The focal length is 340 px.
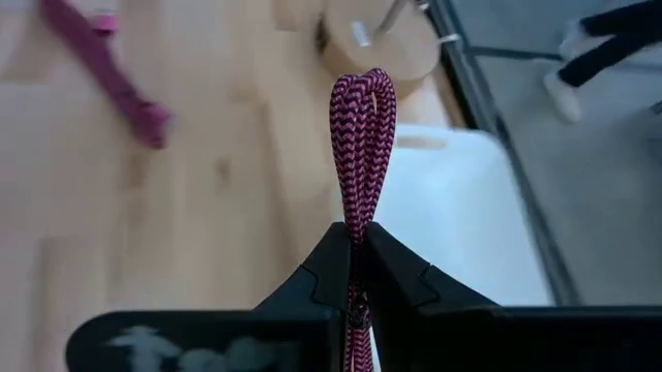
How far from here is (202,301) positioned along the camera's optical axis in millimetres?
247

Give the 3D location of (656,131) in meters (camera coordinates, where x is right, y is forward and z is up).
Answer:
(2.122, 2.163, 0.346)

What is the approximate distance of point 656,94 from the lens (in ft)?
7.686

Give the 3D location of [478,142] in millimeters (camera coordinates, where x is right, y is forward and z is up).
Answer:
(128, 287, 37)

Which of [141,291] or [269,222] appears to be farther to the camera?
[269,222]

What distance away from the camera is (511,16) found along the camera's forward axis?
85.98 inches

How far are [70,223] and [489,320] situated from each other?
0.285 metres

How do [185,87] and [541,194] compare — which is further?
[541,194]

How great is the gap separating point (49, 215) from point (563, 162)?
212.3 cm

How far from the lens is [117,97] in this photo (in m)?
0.276

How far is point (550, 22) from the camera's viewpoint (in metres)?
2.302

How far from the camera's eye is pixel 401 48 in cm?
37.1

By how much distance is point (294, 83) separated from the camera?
0.349 m

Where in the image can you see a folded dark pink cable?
(361, 155)

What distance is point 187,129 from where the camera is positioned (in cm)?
29.4

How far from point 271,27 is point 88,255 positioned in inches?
11.04

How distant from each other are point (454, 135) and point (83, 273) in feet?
0.975

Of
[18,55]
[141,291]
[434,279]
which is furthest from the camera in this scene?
[18,55]
